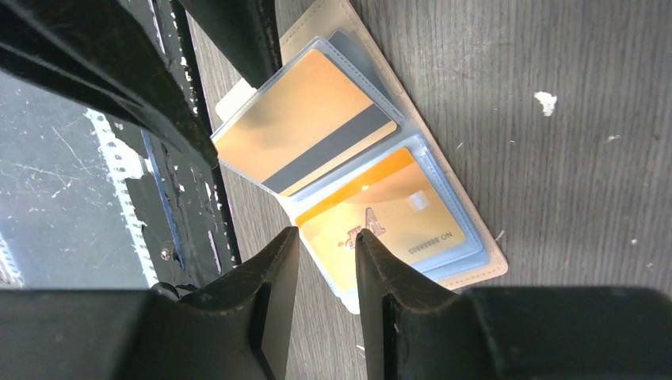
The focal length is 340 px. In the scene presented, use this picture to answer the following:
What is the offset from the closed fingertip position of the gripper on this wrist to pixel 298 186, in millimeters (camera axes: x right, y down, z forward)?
(-16, -23, 48)

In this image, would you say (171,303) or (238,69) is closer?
(171,303)

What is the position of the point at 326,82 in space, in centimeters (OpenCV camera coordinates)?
(-0.2, -4.7, 14.3)

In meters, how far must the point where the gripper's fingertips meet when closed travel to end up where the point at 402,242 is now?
0.049

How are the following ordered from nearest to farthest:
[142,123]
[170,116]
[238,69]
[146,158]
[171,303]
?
[171,303], [170,116], [142,123], [238,69], [146,158]

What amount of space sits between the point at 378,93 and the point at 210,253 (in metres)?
0.198

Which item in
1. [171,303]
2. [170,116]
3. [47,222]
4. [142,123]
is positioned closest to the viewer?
[171,303]

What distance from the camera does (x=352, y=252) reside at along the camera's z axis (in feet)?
0.642

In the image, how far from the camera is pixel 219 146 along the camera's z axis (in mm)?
177

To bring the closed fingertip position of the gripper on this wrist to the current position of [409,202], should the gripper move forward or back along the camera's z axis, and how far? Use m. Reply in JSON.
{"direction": "forward", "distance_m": 0.019}

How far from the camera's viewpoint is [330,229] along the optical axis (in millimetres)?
198

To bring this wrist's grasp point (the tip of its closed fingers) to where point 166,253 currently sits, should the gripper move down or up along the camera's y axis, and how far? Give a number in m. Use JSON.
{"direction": "down", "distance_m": 0.033}

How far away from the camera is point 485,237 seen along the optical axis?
0.164m

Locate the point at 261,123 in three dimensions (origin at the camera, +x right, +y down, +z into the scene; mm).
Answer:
(-34, -34, 164)

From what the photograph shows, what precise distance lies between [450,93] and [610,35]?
5.7cm

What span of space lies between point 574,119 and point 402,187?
0.075 metres

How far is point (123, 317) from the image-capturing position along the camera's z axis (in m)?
0.033

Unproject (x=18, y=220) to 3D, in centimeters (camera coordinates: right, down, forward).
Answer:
(-40.7, 3.4, 44.0)

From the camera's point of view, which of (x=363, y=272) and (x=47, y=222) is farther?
(x=47, y=222)

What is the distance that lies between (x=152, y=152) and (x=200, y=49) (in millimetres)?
98

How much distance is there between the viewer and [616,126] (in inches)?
5.05

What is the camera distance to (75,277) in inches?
16.43

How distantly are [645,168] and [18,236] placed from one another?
2.101ft

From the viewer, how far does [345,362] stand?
0.809ft

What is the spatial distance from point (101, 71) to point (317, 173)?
0.116 meters

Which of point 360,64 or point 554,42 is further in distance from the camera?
point 360,64

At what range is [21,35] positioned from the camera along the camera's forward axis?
0.094 m
